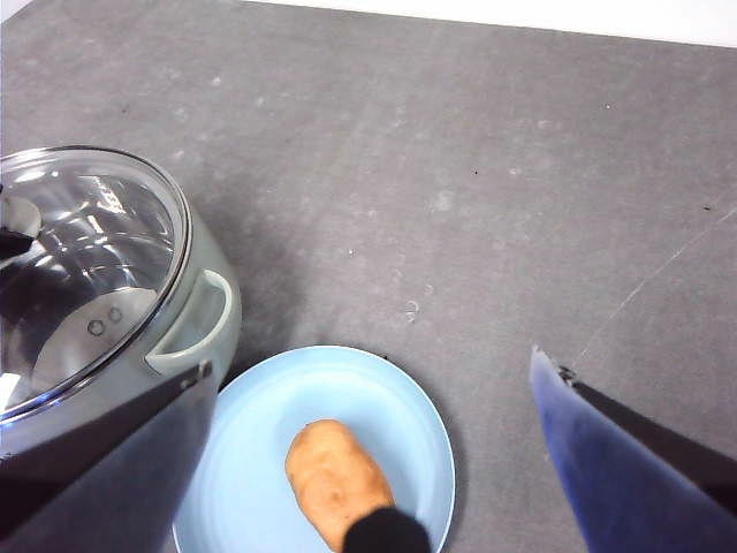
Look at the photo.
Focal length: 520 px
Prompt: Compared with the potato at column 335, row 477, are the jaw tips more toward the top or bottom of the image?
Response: The jaw tips are nearer the top of the image than the potato at column 335, row 477.

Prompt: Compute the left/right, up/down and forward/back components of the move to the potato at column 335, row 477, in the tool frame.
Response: The fingertips will meet the potato at column 335, row 477 after a gripper-frame move of 0.026m to the left, 0.168m down and 0.147m forward.

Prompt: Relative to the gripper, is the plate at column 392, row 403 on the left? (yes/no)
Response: No

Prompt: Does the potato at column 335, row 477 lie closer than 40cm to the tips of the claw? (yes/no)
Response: Yes

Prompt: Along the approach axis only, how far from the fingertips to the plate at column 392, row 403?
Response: The approach-axis offset between the TCP and the plate at column 392, row 403 is 0.228m.

